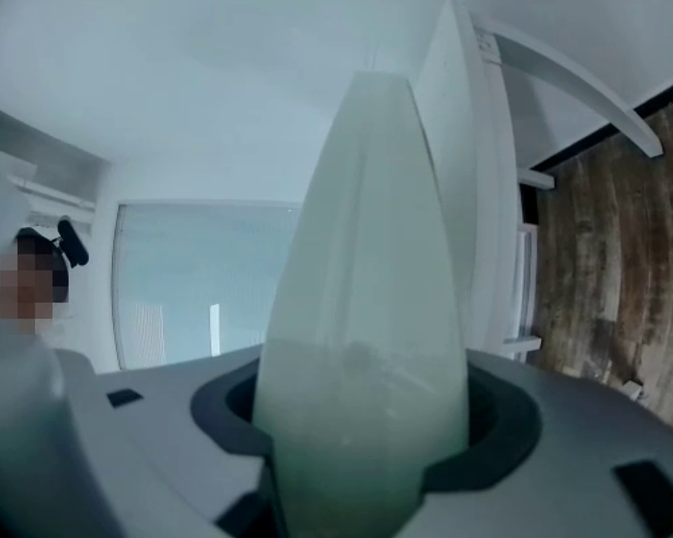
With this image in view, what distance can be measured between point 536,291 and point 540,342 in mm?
245

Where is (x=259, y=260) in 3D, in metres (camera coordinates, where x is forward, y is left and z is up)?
(0.869, 0.335, 0.033)

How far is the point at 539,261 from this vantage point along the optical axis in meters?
0.70

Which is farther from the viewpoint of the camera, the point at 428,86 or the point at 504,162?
the point at 428,86

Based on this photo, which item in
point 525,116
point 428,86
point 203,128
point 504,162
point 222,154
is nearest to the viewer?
point 504,162

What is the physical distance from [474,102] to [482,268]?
174 mm

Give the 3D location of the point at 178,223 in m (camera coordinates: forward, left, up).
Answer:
(0.909, 0.816, 0.204)

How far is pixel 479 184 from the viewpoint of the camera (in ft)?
0.49

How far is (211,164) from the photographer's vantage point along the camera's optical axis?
85.3 cm

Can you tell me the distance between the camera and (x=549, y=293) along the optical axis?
636 mm

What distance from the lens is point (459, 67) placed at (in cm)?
14.4

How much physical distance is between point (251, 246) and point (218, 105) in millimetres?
571

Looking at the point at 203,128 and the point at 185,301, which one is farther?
the point at 185,301

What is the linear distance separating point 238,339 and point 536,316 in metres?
1.39

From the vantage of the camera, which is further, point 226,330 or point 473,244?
point 226,330

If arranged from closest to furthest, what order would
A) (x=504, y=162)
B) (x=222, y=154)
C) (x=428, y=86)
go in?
1. (x=504, y=162)
2. (x=428, y=86)
3. (x=222, y=154)

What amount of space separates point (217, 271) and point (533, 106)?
4.396 feet

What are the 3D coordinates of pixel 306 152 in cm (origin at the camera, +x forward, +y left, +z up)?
(80.3, 14.4, 50.3)

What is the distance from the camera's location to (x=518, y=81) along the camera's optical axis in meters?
0.25

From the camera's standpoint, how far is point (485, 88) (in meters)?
0.14

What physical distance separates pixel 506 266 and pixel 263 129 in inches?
35.59

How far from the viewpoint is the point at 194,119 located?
605mm

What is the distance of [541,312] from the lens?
2.201ft
